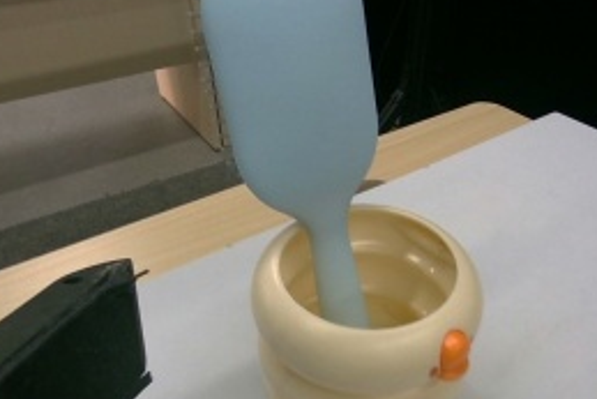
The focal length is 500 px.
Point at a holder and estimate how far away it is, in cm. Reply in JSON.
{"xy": [369, 363], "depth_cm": 18.9}
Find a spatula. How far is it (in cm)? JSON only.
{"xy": [293, 91], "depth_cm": 20.0}
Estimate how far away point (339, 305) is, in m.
0.255
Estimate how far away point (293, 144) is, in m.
0.208
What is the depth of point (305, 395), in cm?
21.1
